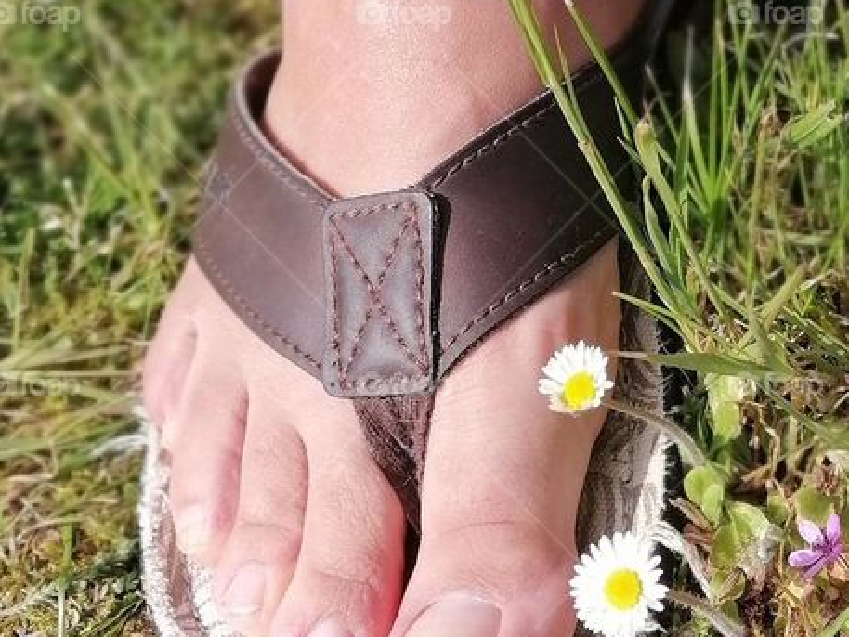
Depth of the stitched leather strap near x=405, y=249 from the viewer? 48.7 centimetres.
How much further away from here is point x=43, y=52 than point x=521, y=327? 11.2 centimetres.
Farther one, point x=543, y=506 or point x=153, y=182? Point x=153, y=182.
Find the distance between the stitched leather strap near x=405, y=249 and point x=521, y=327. 2.8 centimetres.
